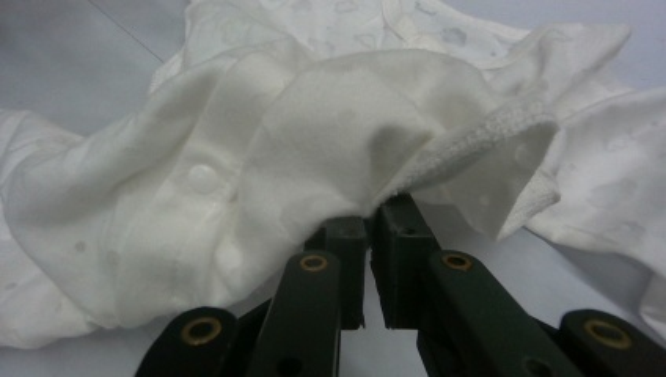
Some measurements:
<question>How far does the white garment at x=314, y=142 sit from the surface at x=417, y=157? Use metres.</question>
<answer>0.029 metres.</answer>
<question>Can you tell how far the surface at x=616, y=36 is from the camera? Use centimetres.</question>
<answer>19.0 centimetres.</answer>
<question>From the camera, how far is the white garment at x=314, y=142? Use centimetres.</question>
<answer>9.5 centimetres.</answer>
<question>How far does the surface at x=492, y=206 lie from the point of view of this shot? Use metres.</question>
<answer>0.112 metres.</answer>
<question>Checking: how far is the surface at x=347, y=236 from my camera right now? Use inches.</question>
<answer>3.2 inches.</answer>
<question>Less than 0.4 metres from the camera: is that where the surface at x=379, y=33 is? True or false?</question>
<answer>True.</answer>
